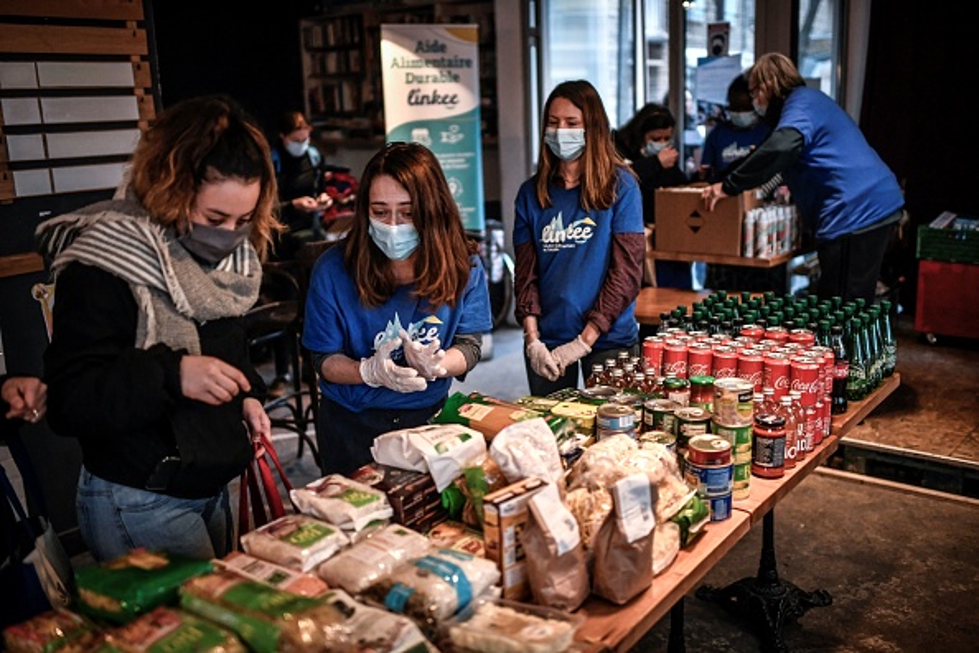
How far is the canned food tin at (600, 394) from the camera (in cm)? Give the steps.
Opposite edges: (579, 398), (617, 391)
Physical size ~ 10.0 cm
Apparent size = sqrt((617 - 579)**2 + (398 - 391)**2) = 39 px
Focal length ~ 930 px
Distance = focal length * physical size / apparent size = 930 * 10.0 / 39 = 238.5 cm
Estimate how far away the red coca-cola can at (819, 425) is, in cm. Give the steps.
Opposite edges: (820, 399), (817, 445)
Physical size ~ 12.3 cm
Apparent size = sqrt((820 - 817)**2 + (445 - 399)**2) = 46 px
Distance = focal length * physical size / apparent size = 930 * 12.3 / 46 = 248.7 cm
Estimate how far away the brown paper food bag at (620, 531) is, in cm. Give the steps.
Opposite edges: (627, 475), (622, 605)
Physical size ~ 23.2 cm
Apparent size = sqrt((627 - 622)**2 + (605 - 475)**2) = 130 px
Distance = focal length * physical size / apparent size = 930 * 23.2 / 130 = 166.0 cm
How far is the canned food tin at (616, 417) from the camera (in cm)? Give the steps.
Opposite edges: (596, 417), (637, 417)
Physical size ~ 9.2 cm
Apparent size = 637 - 596 = 41 px
Distance = focal length * physical size / apparent size = 930 * 9.2 / 41 = 208.7 cm
